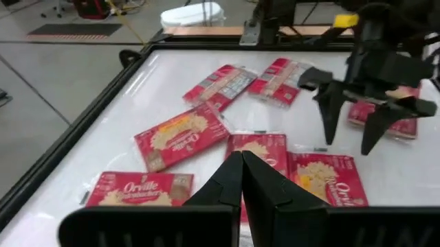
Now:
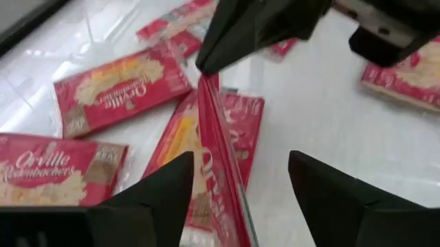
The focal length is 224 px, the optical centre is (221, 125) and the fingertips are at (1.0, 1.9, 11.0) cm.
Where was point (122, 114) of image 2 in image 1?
[185, 154]
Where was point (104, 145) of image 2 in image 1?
[177, 175]
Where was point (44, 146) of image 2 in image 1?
[139, 178]
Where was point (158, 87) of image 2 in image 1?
[206, 134]
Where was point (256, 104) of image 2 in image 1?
[281, 139]
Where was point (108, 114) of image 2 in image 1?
[176, 155]
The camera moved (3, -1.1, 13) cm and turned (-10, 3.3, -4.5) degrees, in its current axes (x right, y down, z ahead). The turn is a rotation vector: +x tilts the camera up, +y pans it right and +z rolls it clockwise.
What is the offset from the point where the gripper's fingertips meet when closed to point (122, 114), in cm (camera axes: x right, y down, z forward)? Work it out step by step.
Same point in image 1: (185, 154)
Lens distortion: small
With the camera's turn undone = (185, 154) rotated by (10, -3.3, 4.5) degrees = (171, 111)
Shift in x = 171 − 122 = 49 px
Pixels from centre = 171 − 221 = -50 px
Depth = (focal length × move right − pixels from centre × move ahead) ÷ shift = (224 × 3 − (-50) × 13) ÷ 49 = (672 − (-650)) ÷ 49 = 1322 ÷ 49 = 27.0 cm
Right of the camera = (x − centre x) × depth ÷ focal length = (122 − 221) × 27.0 ÷ 224 = -11.9 cm
Down from the camera = (y − centre y) × depth ÷ focal length = (114 − 125) × 27.0 ÷ 224 = -1.3 cm
Offset = (right, down, depth) − fingertips = (-11.9, -1.3, 27.0) − (1.0, 1.9, 11.0) = (-12.9, -3.2, 16.0) cm
Is that point where the fingertips would close? no
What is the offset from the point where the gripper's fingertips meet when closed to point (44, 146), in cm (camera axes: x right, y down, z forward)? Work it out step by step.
Same point in image 1: (139, 178)
Lens distortion: small
With the camera's turn undone = (139, 178) rotated by (10, -3.3, 4.5) degrees = (124, 132)
Shift in x = 124 − 44 = 80 px
Pixels from centre = 124 − 221 = -97 px
Depth = (focal length × move right − pixels from centre × move ahead) ÷ shift = (224 × 3 − (-97) × 13) ÷ 80 = (672 − (-1261)) ÷ 80 = 1933 ÷ 80 = 24.2 cm
Right of the camera ≈ -19.5 cm
Down from the camera ≈ 2.3 cm
Offset = (right, down, depth) − fingertips = (-19.5, 2.3, 24.2) − (1.0, 1.9, 11.0) = (-20.5, 0.4, 13.2) cm
Is that point where the fingertips would close? no
